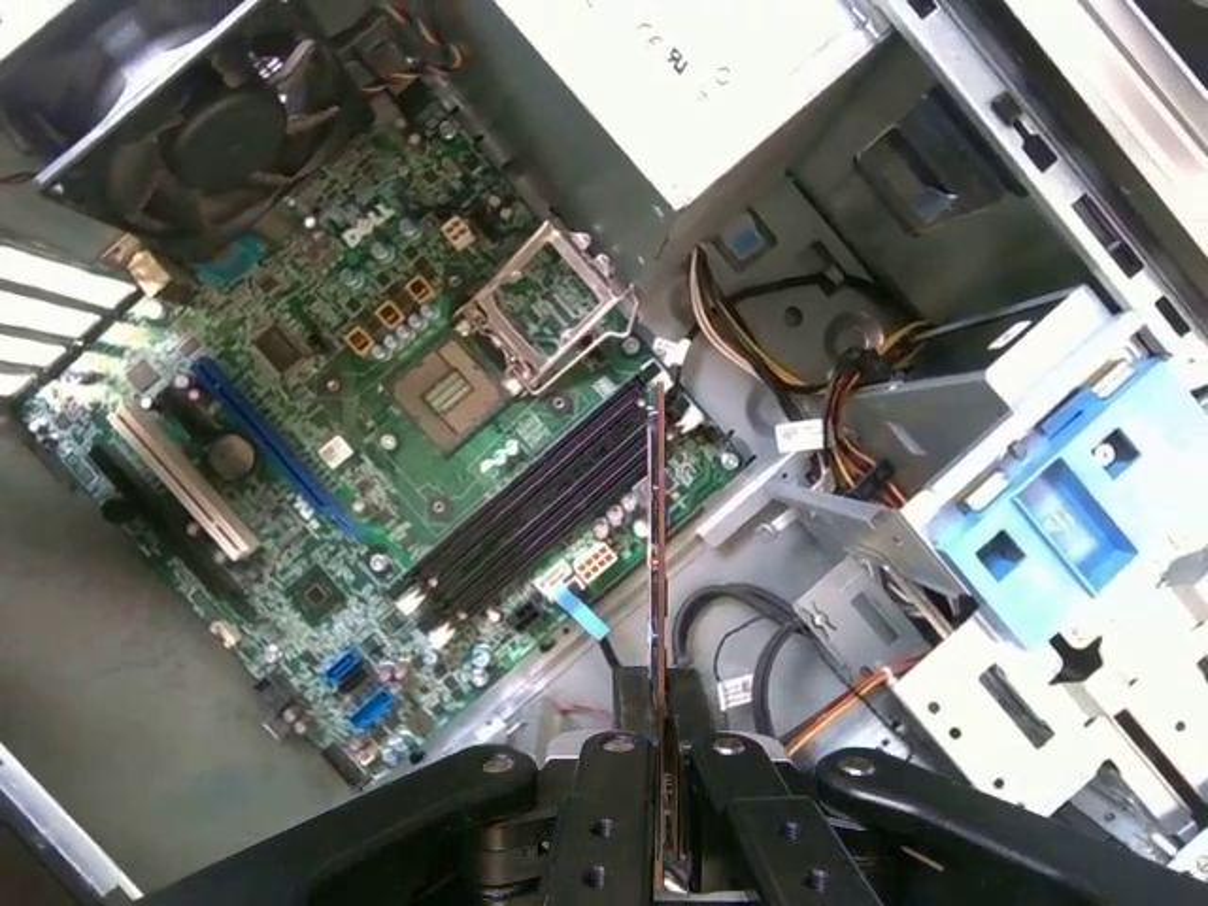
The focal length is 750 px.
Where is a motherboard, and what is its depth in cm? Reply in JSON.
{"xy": [370, 444], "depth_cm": 35.1}
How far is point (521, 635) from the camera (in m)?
0.356
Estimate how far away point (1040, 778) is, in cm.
21.7
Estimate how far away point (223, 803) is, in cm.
28.6
